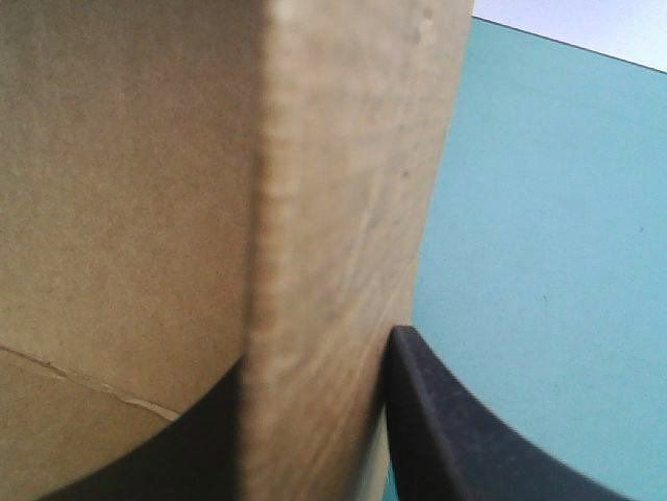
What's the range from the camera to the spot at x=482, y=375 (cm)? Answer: Maybe 34.6cm.
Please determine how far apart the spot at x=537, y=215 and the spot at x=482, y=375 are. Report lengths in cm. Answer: Looks like 12.3cm.
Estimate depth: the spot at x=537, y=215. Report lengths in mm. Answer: 379mm from the camera.
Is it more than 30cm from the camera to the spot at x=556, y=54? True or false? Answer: true
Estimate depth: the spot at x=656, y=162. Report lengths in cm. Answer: Somewhere near 38.5cm.
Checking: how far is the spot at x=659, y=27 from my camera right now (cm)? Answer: Depth: 42.2cm.
